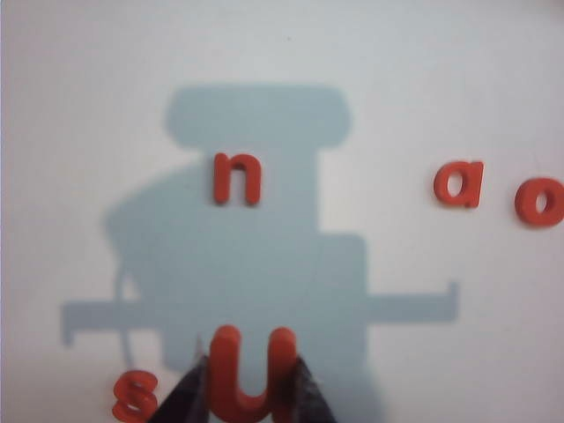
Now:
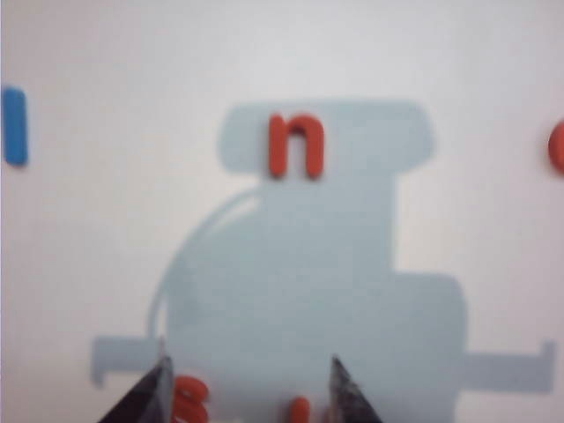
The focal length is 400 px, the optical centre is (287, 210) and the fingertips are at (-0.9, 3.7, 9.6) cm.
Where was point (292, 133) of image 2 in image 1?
[234, 169]
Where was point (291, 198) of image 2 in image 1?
[234, 221]
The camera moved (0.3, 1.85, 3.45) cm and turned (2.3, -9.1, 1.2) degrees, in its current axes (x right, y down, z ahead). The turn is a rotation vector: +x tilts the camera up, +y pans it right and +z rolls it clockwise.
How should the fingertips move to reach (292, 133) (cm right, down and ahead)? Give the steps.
In image 1: (234, 169)
Lens distortion: small
With the camera's turn undone = (234, 169) rotated by (-2.3, 9.1, -1.2) degrees = (297, 186)
Shift in y = 186 - 133 = 53 px
Pixels from centre = 186 - 210 = -24 px
Depth = (focal length * move down - pixels from centre * move ahead) / shift = (400 * 1.85 - (-24) * 3.45) / 53 = (740 - (-82.8)) / 53 = 822.8 / 53 = 15.5 cm
Right of the camera = (x - centre x) * depth / focal length = (292 - 287) * 15.5 / 400 = 0.2 cm
Down from the camera = (y - centre y) * depth / focal length = (133 - 210) * 15.5 / 400 = -3.0 cm
Offset = (right, down, depth) - fingertips = (0.2, -3.0, 15.5) - (-0.9, 3.7, 9.6) = (1.1, -6.7, 5.9) cm
Is that point where the fingertips would close? no
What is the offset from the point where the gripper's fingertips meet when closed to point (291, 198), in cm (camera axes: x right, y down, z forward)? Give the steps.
In image 1: (234, 221)
Lens distortion: small
With the camera's turn undone = (234, 221) rotated by (-2.3, 9.1, -1.2) degrees = (298, 237)
Shift in y = 237 - 198 = 39 px
Pixels from centre = 237 - 210 = 27 px
Depth = (focal length * move down - pixels from centre * move ahead) / shift = (400 * 1.85 - 27 * 3.45) / 39 = (740 - 93.15) / 39 = 646.85 / 39 = 16.6 cm
Right of the camera = (x - centre x) * depth / focal length = (291 - 287) * 16.6 / 400 = 0.2 cm
Down from the camera = (y - centre y) * depth / focal length = (198 - 210) * 16.6 / 400 = -0.5 cm
Offset = (right, down, depth) - fingertips = (0.2, -0.5, 16.6) - (-0.9, 3.7, 9.6) = (1.1, -4.2, 7.0) cm
Is that point where the fingertips would close? no
